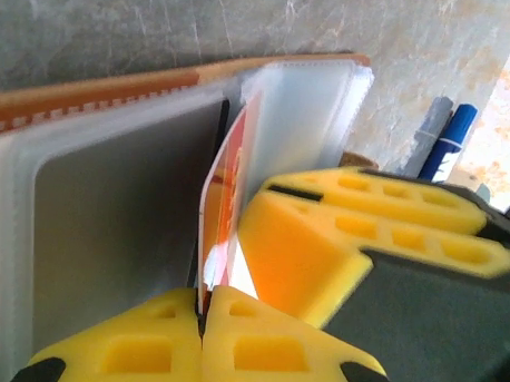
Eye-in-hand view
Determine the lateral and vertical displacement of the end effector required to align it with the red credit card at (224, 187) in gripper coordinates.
right 0.5 centimeters and up 2.1 centimeters
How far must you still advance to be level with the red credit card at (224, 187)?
1.6 centimeters
